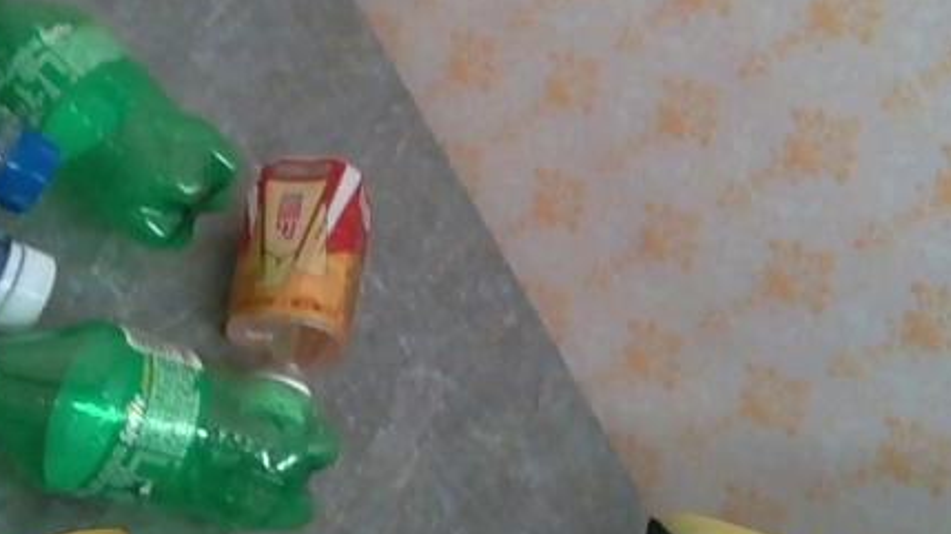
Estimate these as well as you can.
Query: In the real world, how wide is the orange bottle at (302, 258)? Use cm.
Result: 5.9
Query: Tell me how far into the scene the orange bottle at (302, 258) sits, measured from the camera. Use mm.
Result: 403
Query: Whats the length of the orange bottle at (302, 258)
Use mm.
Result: 100
